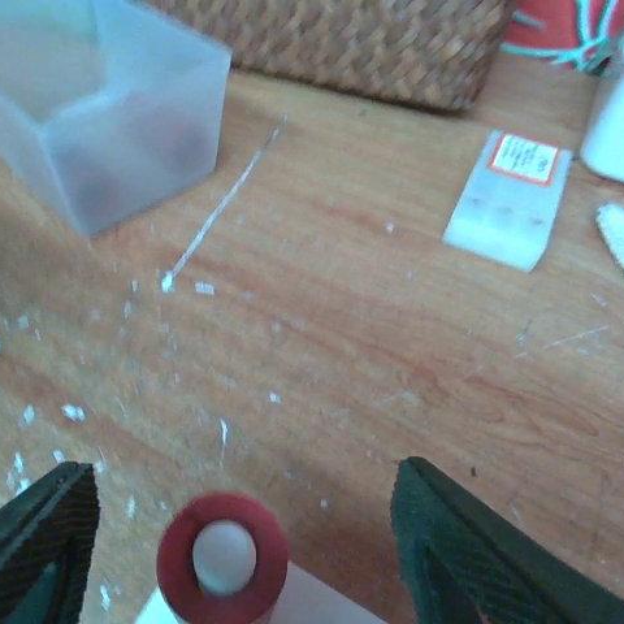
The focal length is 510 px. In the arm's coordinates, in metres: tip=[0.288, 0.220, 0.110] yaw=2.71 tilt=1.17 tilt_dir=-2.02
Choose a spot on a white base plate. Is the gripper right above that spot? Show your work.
White base plate: pixel (307, 601)
Going straight down, the gripper lands at: (243, 521)
Gap right in the picture ≈ 0.021 m
Gap up in the picture ≈ -0.006 m
Picture right, in the arm's axes = (cos(yaw), sin(yaw)) = (cos(2.71), sin(2.71)) = (-0.908, 0.418)
Picture up, in the arm's axes = (-sin(yaw), cos(yaw)) = (-0.418, -0.908)
Move = gap right · picture right + gap up · picture up = 0.021 · (-0.908, 0.418) + (-0.006) · (-0.418, -0.908) = (-0.017, 0.014) m
Target = tip + move = (0.288, 0.220) + (-0.017, 0.014) = (0.271, 0.234) m
Length of the move = √((-0.017)² + 0.014²) = 0.022 m
Lined up (within 0.02 m)? 0.022 ≥ 0.02, so no
